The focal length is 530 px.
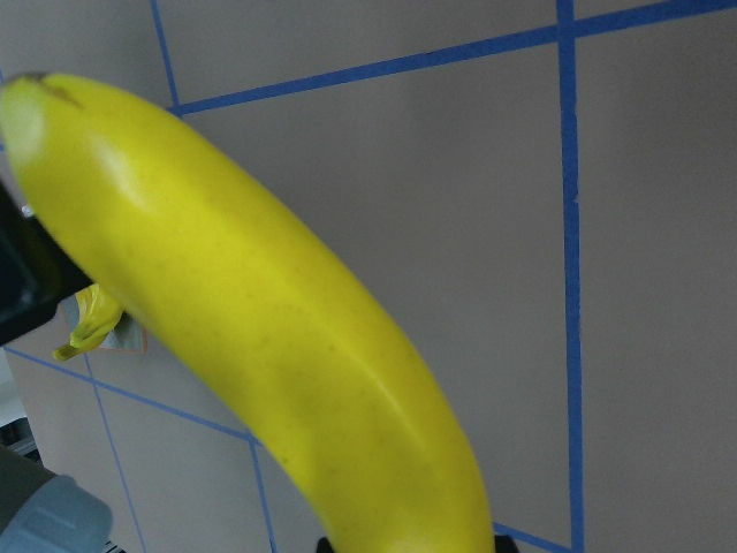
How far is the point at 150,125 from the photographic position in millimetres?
109

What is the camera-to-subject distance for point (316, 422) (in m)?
0.102

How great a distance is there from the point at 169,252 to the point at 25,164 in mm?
39

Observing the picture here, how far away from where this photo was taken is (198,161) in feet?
0.355

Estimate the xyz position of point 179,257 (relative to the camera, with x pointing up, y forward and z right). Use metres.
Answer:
(0.003, 0.100, -0.036)

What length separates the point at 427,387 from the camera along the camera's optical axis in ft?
0.373

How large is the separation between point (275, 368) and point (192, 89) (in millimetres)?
507

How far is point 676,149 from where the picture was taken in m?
0.307

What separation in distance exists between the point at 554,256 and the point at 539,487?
0.199m

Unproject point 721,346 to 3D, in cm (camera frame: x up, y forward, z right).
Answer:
(-4.4, 32.4, 21.6)

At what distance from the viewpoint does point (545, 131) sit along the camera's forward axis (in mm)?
348

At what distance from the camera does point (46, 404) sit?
109.8 cm

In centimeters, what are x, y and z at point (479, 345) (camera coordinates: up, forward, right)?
(-5.7, 42.8, 8.9)

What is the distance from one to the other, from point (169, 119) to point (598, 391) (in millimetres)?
357

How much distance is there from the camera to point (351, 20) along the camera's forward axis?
0.406 m

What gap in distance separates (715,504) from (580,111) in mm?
276

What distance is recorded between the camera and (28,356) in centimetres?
106.9

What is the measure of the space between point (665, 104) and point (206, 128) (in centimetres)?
41.5

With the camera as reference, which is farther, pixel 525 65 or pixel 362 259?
pixel 362 259

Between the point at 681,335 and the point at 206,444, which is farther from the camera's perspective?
the point at 206,444

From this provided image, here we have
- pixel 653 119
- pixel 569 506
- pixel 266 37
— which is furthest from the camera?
pixel 266 37

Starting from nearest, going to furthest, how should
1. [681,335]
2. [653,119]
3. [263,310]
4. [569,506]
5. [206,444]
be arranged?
[263,310] < [653,119] < [681,335] < [569,506] < [206,444]

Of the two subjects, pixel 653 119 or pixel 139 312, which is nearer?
pixel 139 312
